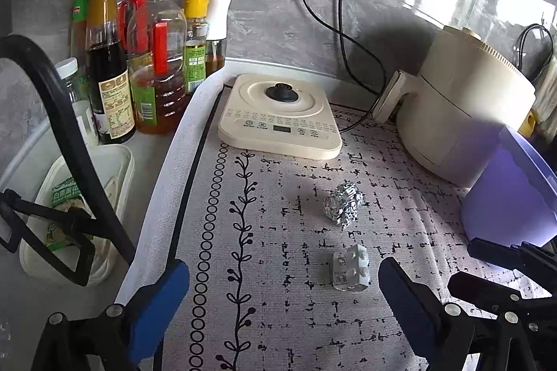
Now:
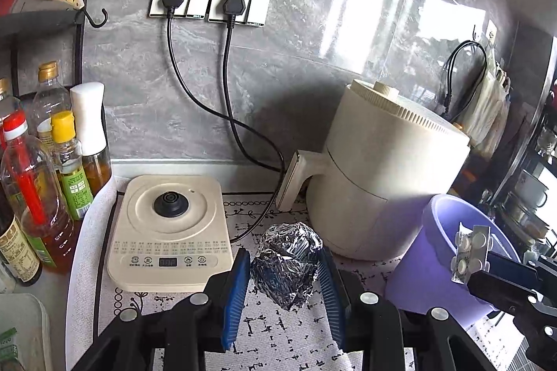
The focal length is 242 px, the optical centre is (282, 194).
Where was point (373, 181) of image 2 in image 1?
[461, 98]
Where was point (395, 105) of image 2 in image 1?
[482, 43]
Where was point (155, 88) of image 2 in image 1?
[277, 1]
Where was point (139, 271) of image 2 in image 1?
[253, 130]
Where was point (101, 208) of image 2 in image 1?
[210, 89]
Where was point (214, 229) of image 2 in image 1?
[323, 116]
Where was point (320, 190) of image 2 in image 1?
[413, 107]
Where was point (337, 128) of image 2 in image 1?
[431, 59]
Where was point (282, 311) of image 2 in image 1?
[379, 194]
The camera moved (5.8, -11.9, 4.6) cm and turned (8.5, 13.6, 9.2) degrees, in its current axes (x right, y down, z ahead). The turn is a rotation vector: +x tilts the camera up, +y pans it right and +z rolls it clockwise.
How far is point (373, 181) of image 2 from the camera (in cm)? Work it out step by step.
Match in image 1: (461, 98)
Lens distortion: too large to triangulate
Depth ≈ 29.7 cm
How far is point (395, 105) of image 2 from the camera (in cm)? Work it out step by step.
Match in image 1: (482, 43)
Lens distortion: too large to triangulate
Depth ≈ 25.0 cm
